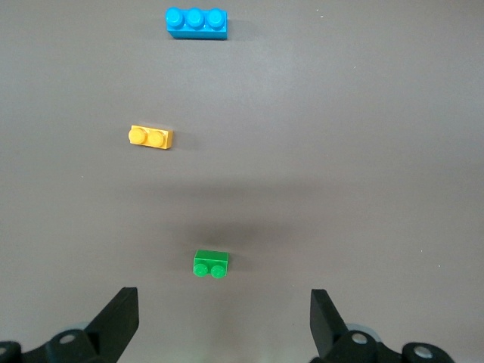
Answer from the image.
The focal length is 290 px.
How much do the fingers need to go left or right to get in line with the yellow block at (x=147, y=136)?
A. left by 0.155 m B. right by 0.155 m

A

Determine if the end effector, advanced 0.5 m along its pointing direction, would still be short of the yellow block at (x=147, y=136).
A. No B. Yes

A

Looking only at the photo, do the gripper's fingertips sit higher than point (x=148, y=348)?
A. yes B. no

A

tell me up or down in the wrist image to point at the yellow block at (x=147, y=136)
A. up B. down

A

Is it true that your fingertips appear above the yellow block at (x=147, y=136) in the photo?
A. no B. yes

A

